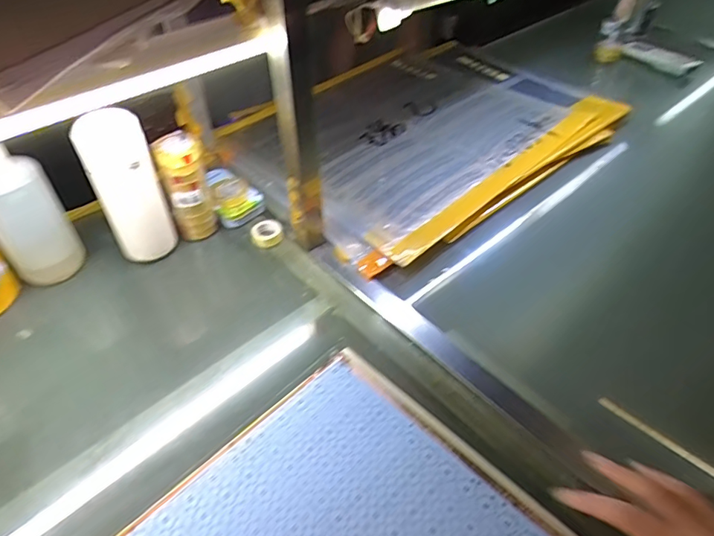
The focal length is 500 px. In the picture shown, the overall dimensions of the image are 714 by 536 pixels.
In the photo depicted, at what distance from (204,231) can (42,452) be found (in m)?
0.308

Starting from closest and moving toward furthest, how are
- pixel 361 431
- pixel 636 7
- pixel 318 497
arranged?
pixel 318 497, pixel 361 431, pixel 636 7

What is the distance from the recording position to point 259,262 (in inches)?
25.87

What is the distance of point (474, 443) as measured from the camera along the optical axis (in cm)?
46.6

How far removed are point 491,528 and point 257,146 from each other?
2.026 ft

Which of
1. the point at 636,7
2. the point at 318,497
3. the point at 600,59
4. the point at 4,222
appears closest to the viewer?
the point at 318,497

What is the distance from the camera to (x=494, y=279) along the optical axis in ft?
2.367

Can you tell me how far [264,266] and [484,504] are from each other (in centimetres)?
37.8

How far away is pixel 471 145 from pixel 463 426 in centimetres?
44.7

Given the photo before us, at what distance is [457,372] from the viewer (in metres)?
0.528

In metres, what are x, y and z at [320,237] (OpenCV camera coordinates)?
(-0.047, -0.040, 0.648)

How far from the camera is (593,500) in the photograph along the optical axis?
1.339 ft

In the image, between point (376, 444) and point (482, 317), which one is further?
point (482, 317)

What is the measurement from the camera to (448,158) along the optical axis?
755 mm

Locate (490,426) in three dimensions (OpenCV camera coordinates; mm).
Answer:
(129, 153, 487)

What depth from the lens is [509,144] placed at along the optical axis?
0.793 m

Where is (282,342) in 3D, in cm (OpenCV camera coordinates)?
(-8.2, 8.2, 55.5)

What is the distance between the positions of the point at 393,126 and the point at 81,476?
0.644 metres

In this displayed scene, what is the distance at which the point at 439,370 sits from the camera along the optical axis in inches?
20.93

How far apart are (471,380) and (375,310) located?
0.138m

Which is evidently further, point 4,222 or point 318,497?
point 4,222

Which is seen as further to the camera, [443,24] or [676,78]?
[676,78]

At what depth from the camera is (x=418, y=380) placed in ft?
1.718
